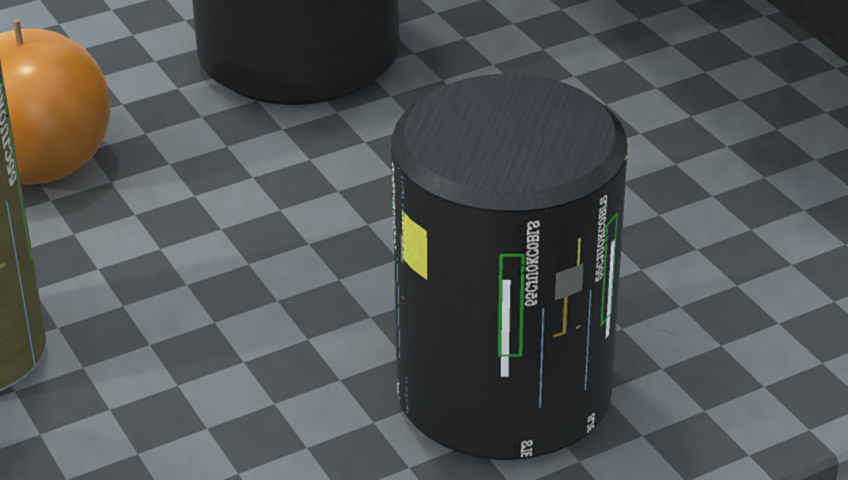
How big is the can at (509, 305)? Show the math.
True size ≈ 12.6 cm
Edges: (509, 74), (509, 459)
Size in the image = 459 − 74 = 385 px
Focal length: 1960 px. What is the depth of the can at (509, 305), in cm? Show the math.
Depth = focal length × true size / size in the image = 1960 × 12.6 / 385 = 64.1 cm
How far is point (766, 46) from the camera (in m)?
0.86
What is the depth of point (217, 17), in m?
0.81
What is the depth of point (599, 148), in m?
0.60
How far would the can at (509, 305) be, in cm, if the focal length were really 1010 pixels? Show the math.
Depth = focal length × true size / size in the image = 1010 × 12.6 / 385 = 33.1 cm
